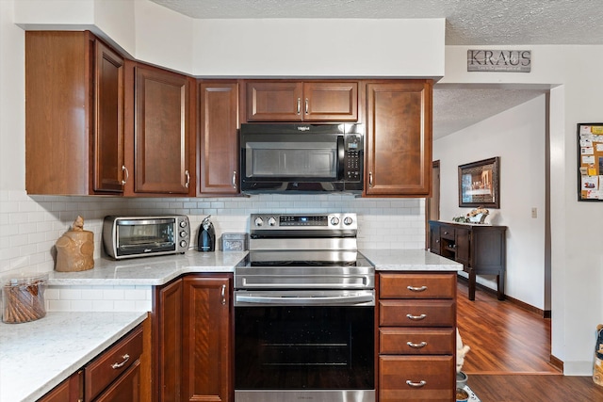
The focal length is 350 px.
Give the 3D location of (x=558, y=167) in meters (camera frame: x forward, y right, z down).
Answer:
(2.67, 1.98, -0.26)

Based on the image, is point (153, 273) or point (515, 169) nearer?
point (153, 273)

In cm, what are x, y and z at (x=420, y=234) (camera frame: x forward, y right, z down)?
(262, 90, 26)

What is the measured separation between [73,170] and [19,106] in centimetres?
38

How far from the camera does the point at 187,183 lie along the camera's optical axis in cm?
224

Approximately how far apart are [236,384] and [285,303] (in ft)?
1.76

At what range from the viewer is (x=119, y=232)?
211 cm

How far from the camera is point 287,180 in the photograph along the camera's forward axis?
7.24 ft

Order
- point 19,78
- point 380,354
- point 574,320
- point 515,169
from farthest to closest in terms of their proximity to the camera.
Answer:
point 515,169, point 574,320, point 380,354, point 19,78

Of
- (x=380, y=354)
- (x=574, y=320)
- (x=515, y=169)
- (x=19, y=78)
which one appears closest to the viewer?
(x=19, y=78)

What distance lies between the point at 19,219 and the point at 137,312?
2.31 feet

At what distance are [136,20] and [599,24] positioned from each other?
2944mm

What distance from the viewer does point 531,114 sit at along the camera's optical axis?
4.05m

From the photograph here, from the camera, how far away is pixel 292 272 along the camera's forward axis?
77.6 inches

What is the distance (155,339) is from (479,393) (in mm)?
2116

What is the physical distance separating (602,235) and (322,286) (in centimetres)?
222

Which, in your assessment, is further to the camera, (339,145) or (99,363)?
(339,145)

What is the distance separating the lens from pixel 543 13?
2135 mm

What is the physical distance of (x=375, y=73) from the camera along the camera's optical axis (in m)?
2.22

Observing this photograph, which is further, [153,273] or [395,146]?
[395,146]

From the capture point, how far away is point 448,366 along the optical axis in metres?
1.96

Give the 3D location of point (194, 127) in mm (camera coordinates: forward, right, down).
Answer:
(2258, -698, -480)

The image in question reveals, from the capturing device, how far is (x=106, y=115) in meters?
1.82
